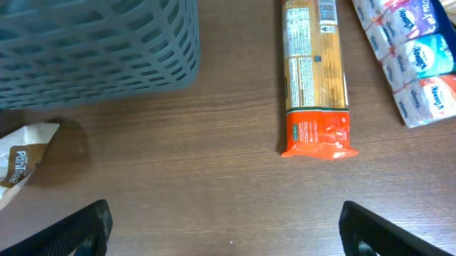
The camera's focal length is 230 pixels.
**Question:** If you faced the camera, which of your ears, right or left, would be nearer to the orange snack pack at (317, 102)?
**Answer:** left

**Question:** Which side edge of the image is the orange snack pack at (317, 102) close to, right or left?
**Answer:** right

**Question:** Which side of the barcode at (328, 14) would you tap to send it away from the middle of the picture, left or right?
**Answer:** left

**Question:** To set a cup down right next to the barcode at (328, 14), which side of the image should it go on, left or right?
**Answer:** right

